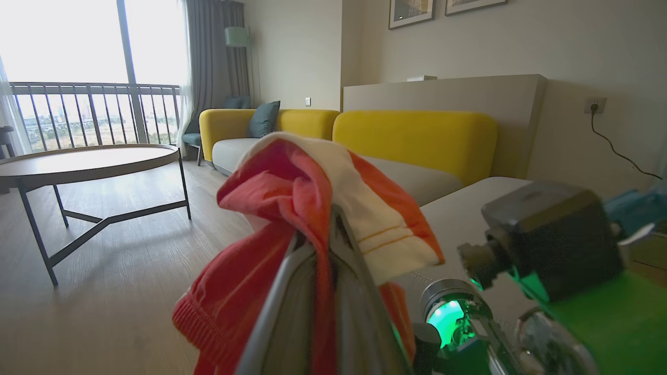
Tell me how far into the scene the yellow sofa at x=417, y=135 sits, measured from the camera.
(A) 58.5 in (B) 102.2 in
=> (A) 58.5 in
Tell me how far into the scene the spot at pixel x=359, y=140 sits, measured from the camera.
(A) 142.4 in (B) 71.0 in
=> (B) 71.0 in
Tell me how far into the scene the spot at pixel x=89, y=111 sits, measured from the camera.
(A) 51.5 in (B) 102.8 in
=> (B) 102.8 in
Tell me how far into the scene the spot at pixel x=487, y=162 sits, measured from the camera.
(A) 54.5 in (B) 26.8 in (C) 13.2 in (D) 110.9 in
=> (A) 54.5 in
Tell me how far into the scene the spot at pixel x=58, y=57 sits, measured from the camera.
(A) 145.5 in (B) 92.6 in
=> (B) 92.6 in
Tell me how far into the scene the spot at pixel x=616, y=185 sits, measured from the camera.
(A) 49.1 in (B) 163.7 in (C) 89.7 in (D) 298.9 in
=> (A) 49.1 in
